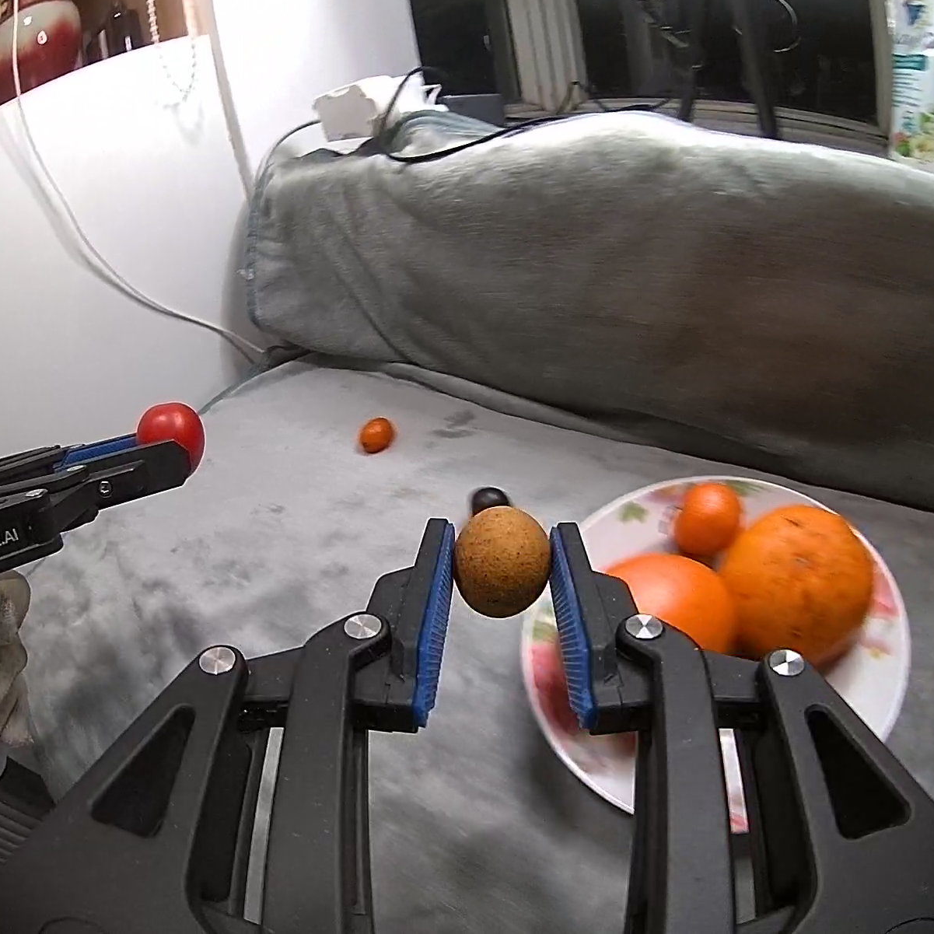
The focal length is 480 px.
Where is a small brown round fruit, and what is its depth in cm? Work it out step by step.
Pixel: (503, 546)
Edges: (502, 506), (502, 617)
Size in pixels = 617 - 506 = 111 px
Physical size ≈ 2.7 cm
Distance = focal length * physical size / size in pixels = 480 * 2.7 / 111 = 11.7 cm
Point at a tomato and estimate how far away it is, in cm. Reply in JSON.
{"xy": [162, 423], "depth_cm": 16.1}
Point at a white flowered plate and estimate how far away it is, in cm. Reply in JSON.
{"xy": [633, 525], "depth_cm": 23.4}
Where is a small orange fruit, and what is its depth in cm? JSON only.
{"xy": [680, 591], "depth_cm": 15.3}
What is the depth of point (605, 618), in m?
0.082
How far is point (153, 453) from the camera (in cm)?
14.7
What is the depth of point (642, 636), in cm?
7.5
